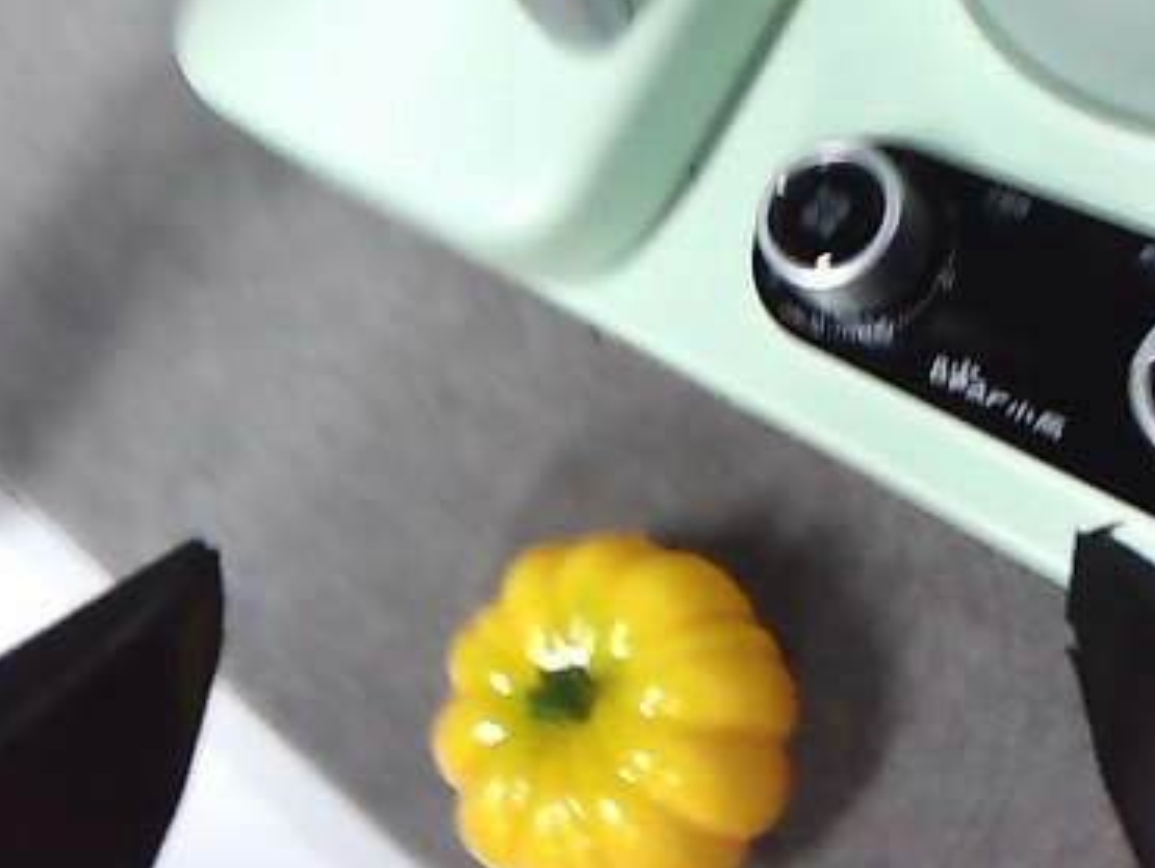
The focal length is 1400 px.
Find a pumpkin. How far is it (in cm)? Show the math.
Pixel: (616, 725)
Edge pixels: (450, 690), (792, 764)
Size in the image = √((792 - 450)² + (764 - 690)²) = 350 px
True size ≈ 7.9 cm
Depth = focal length × true size / size in the image = 1400 × 7.9 / 350 = 31.6 cm
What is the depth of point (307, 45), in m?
0.38
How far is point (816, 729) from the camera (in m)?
0.33
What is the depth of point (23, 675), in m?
0.10
